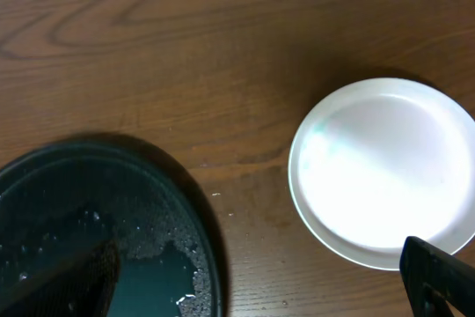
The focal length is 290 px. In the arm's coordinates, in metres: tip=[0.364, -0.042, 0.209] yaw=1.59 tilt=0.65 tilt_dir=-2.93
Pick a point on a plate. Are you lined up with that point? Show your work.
Plate: pixel (391, 165)
Where the gripper would land, going straight down: (286, 232)
Error right in the image ≈ 0.113 m
Error up in the image ≈ 0.069 m
Image right, in the arm's axes = (cos(yaw), sin(yaw)) = (cos(1.59), sin(1.59)) = (-0.019, 1.000)
Image up, in the arm's axes = (-sin(yaw), cos(yaw)) = (-1.000, -0.019)
Move = error right * image right + error up * image up = 0.113 * (-0.019, 1.000) + 0.069 * (-1.000, -0.019) = (-0.071, 0.112) m
New position = tip + move = (0.364, -0.042) + (-0.071, 0.112) = (0.293, 0.070) m
Distance to move = sqrt((-0.071)^2 + 0.112^2) = 0.133 m
Lined up (within 0.02 m)? 0.133 >= 0.02, so no
